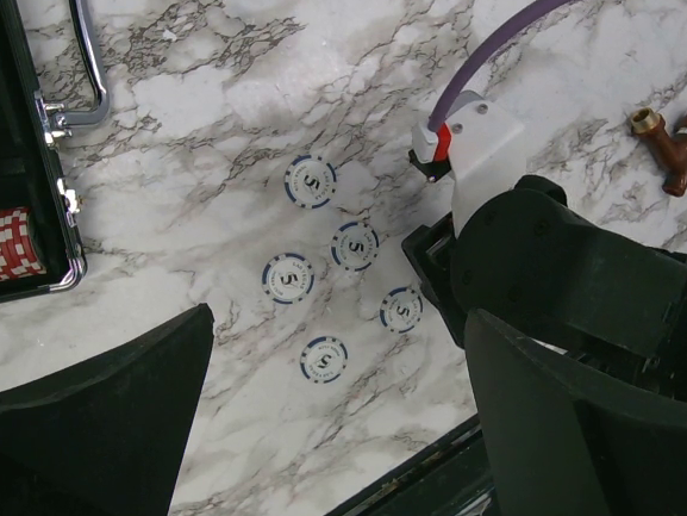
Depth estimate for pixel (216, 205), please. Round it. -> Roughly 34 cm.
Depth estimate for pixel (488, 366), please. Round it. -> Roughly 12 cm.
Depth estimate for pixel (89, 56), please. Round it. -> Roughly 29 cm.
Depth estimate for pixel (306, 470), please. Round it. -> Roughly 40 cm.
